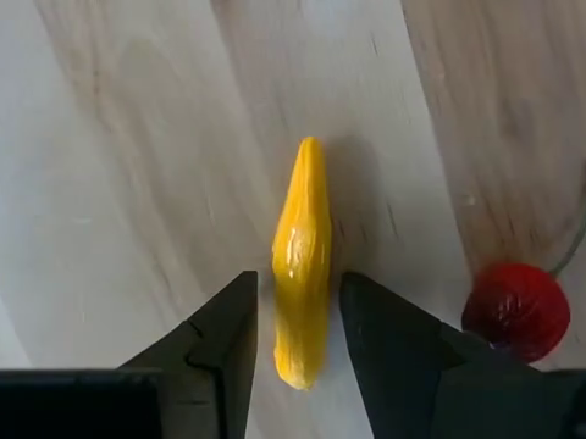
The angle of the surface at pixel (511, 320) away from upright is 66 deg.
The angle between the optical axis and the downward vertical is 12 deg.
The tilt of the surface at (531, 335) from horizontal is 1 deg.
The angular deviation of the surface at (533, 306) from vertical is 67 deg.
